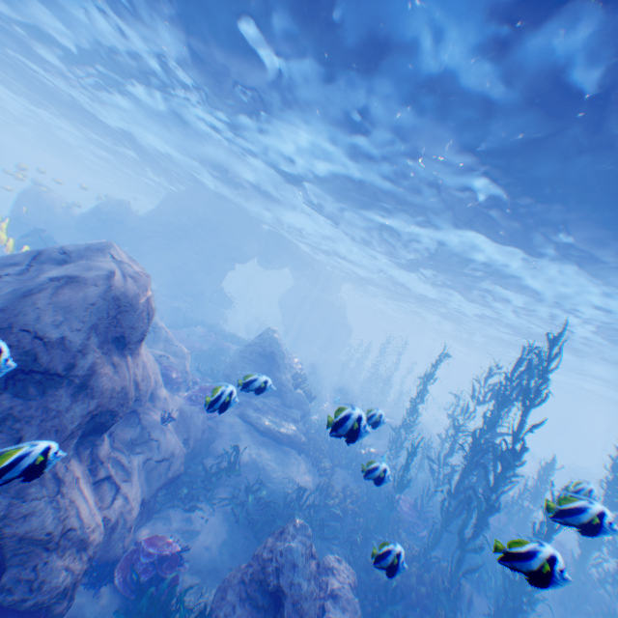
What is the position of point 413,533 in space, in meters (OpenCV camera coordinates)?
(3.84, 8.23, 11.33)

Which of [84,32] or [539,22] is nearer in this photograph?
[539,22]

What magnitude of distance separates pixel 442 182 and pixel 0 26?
22.4 m

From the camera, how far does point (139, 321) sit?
6594 millimetres

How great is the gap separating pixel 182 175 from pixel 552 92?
2658 centimetres

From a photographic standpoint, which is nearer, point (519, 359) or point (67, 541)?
point (67, 541)

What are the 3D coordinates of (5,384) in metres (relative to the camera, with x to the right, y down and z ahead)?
(-4.56, 1.14, 4.64)

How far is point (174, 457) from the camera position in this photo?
8.63 m

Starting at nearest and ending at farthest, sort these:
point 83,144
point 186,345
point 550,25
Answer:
point 550,25 → point 186,345 → point 83,144

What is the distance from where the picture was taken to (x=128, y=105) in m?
17.5

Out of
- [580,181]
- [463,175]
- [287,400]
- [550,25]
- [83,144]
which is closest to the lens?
[550,25]

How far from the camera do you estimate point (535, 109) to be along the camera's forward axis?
7.23 meters

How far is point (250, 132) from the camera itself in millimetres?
14281

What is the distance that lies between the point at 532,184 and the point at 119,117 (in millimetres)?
23454

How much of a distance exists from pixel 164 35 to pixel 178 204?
1830 centimetres

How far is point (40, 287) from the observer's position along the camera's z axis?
515 centimetres

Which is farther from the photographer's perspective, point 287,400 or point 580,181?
point 287,400

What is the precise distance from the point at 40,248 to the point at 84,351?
1708 cm

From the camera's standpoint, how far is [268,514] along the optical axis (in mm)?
8953

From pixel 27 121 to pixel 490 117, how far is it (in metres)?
46.4

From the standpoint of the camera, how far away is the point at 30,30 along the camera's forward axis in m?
14.2

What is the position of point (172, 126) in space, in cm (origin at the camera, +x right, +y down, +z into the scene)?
(-775, -1038, 1753)

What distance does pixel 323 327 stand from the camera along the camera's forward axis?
4000 cm
